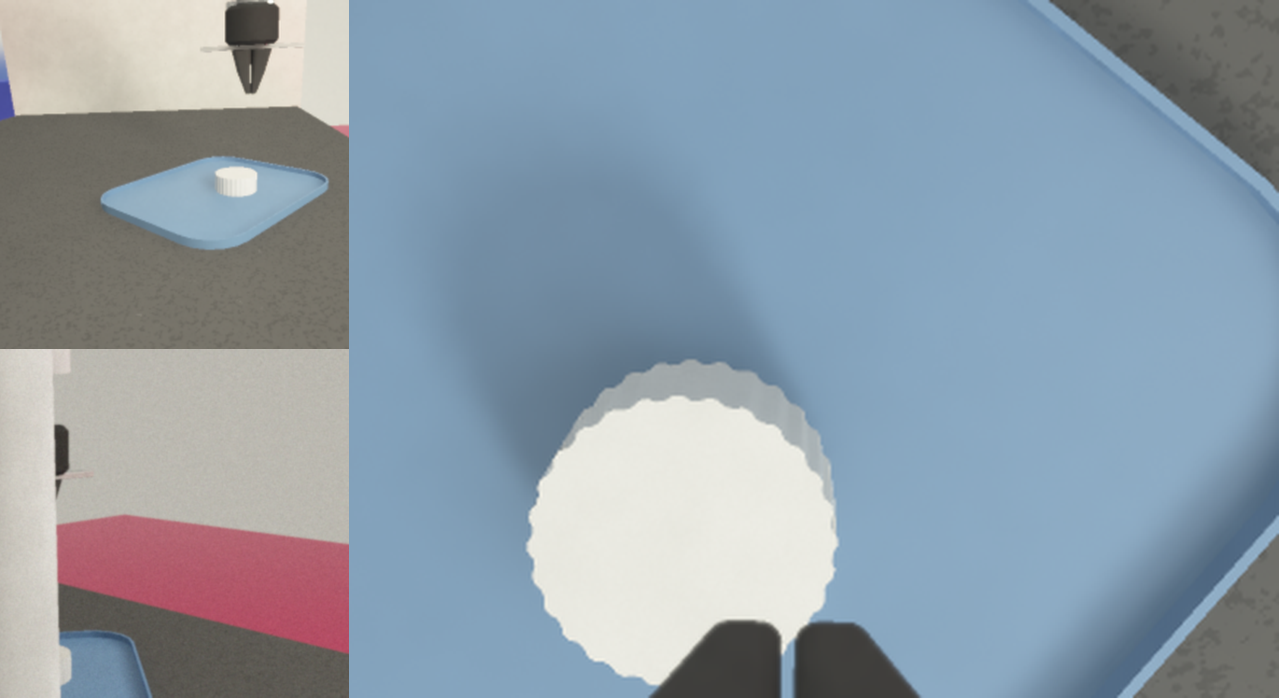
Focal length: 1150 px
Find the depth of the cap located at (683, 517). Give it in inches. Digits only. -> 8.4
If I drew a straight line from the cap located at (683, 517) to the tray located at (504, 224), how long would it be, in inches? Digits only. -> 2.6
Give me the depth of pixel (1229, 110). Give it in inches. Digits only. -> 8.7
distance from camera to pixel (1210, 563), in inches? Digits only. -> 9.6
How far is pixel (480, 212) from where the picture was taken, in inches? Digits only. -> 8.8
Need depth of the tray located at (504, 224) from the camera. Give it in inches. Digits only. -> 8.8
